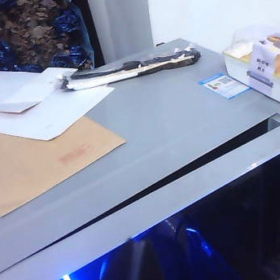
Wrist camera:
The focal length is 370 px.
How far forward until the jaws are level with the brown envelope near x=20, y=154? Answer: Roughly 10.3 inches ahead of the tips.
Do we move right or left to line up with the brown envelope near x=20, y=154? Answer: left
